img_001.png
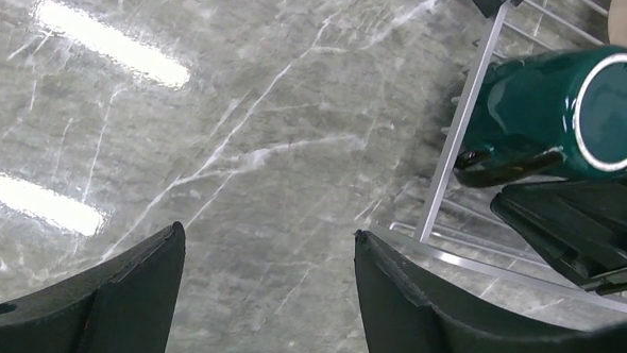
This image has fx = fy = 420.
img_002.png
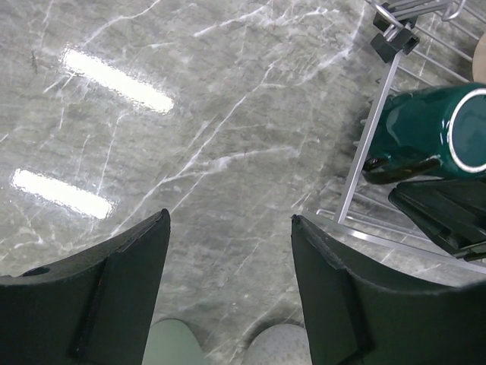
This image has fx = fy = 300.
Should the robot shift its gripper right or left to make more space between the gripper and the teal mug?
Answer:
left
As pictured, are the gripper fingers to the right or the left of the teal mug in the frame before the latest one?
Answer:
left
